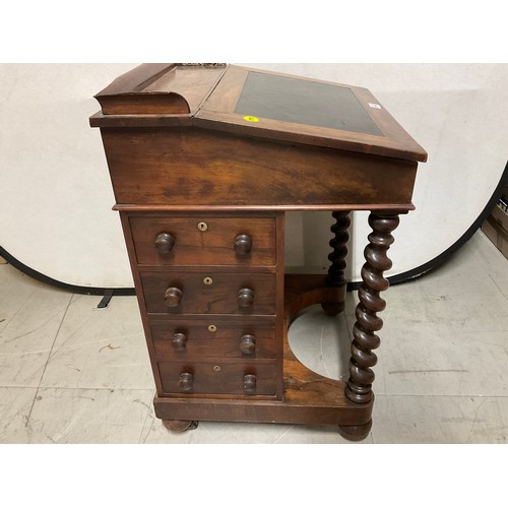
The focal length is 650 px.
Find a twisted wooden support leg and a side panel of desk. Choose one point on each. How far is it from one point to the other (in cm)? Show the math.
Twisted wooden support leg: at (370, 309), depth ≈ 125.7 cm
Side panel of desk: at (248, 173), depth ≈ 111.3 cm
Offset in the image plane ≈ 34.2 cm
Depth offset = 125.7 − 111.3 = 14.4 cm
Distance = √(offset in the image plane² + depth offset²) = √(34.2² + 14.4²) = 37.1 cm
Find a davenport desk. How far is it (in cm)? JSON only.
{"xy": [234, 232], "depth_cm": 116.8}
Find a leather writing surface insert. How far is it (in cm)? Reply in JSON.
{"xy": [304, 104], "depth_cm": 125.1}
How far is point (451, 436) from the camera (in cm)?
142.2
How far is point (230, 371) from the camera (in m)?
1.342
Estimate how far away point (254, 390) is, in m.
1.351
